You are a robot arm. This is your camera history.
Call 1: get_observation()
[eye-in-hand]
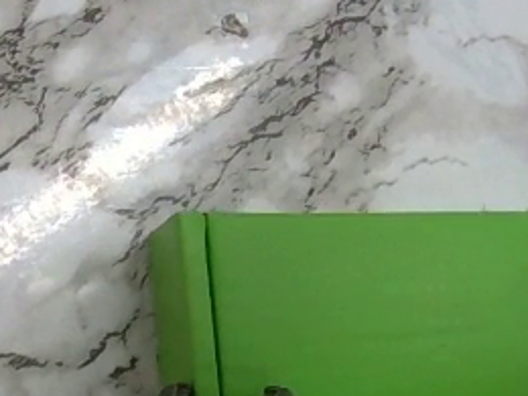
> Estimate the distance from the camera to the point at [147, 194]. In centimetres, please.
17.4 cm
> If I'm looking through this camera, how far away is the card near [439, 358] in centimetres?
16.6 cm
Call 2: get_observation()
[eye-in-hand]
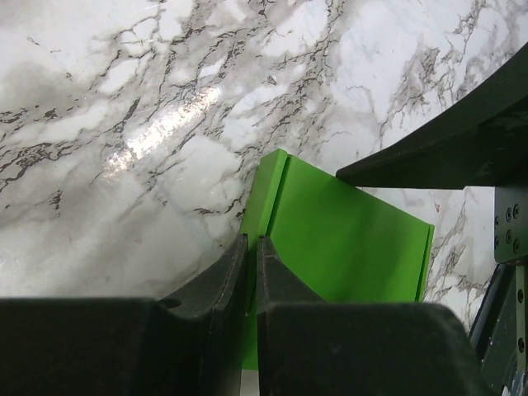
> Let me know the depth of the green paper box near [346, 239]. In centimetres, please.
17.6 cm
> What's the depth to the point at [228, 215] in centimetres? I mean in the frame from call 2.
17.2 cm
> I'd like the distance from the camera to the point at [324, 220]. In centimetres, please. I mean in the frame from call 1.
16.3 cm
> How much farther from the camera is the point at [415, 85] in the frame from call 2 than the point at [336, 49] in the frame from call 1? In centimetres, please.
7.5 cm
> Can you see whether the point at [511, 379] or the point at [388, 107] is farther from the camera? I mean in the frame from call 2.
the point at [511, 379]
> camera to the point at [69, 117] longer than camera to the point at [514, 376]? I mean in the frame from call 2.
no
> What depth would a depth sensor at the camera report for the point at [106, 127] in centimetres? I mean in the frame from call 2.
14.4 cm
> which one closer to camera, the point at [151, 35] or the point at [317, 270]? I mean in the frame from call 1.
the point at [317, 270]
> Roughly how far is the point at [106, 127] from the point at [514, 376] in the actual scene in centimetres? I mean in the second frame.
42.3 cm
